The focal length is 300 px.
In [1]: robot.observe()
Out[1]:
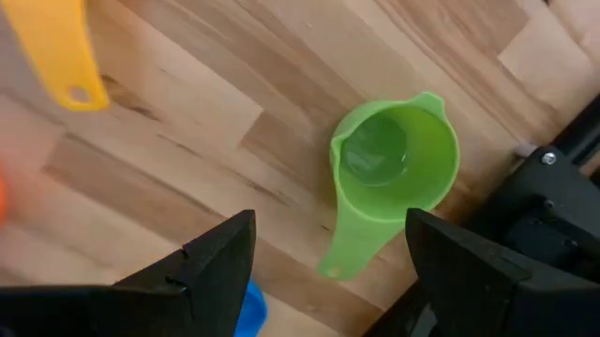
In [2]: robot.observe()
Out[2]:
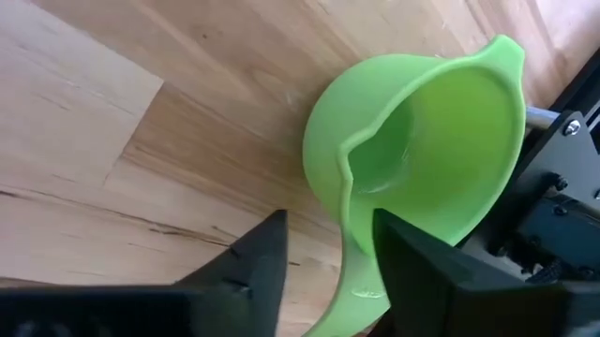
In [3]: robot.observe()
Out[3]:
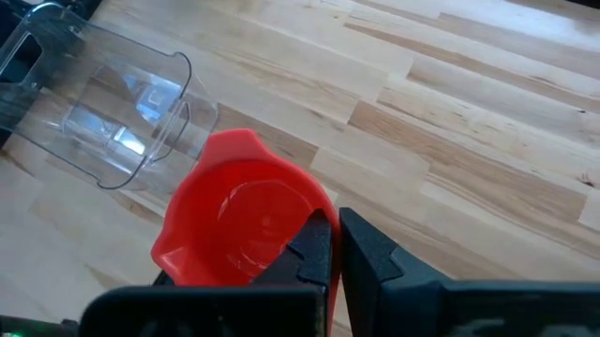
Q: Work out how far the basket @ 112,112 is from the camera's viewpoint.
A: around 458 mm
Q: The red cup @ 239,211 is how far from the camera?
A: around 126 mm
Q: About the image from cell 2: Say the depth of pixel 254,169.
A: around 132 mm
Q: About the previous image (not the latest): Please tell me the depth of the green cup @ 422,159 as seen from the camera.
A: around 152 mm
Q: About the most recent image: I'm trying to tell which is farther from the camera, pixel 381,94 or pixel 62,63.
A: pixel 62,63
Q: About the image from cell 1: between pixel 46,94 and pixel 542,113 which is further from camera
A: pixel 542,113
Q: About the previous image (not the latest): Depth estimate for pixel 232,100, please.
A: around 115 mm
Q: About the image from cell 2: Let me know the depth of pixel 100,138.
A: around 101 mm
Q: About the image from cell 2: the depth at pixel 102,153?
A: around 103 mm
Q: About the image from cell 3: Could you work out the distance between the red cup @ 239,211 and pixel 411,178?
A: around 298 mm
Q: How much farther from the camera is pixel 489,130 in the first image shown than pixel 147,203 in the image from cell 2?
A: 124 mm
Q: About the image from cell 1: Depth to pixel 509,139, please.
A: around 246 mm
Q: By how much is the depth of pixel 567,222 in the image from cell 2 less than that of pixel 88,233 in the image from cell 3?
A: 254 mm
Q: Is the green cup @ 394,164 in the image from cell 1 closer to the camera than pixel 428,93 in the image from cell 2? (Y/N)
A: N
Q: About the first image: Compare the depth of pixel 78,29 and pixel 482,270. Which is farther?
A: pixel 78,29
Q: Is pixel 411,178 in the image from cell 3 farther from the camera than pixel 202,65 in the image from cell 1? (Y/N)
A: Y
